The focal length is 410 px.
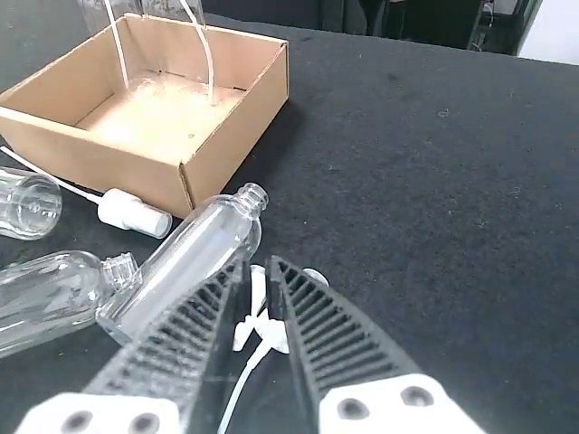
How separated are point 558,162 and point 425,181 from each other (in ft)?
0.292

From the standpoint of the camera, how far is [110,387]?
8.3 cm

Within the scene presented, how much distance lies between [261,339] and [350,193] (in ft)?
0.348

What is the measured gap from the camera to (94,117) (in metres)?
0.307

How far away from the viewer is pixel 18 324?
0.181 m

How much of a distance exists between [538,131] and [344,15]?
1.482 feet

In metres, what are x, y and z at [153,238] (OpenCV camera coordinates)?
(-0.076, 0.015, 0.238)

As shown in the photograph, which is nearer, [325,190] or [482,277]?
[482,277]

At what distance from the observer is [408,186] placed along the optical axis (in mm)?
257

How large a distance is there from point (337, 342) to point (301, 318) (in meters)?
0.012

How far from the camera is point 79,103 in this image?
0.301 m

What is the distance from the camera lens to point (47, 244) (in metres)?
0.238

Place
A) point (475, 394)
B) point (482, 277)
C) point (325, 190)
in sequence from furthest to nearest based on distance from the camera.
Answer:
point (325, 190)
point (482, 277)
point (475, 394)

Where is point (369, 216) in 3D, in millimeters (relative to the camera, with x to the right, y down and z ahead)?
(51, 2, 243)

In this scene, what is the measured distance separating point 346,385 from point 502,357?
0.140 metres

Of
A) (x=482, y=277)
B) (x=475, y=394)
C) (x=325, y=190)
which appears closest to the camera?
(x=475, y=394)

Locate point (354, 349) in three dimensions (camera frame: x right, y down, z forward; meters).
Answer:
(0.016, 0.031, 0.093)

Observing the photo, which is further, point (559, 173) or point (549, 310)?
point (559, 173)

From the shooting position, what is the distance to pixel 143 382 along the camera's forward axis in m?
0.085

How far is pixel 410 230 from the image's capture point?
9.29 inches

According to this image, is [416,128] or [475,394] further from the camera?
[416,128]

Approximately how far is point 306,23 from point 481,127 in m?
0.434

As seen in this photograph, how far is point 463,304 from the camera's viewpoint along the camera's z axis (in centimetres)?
20.6
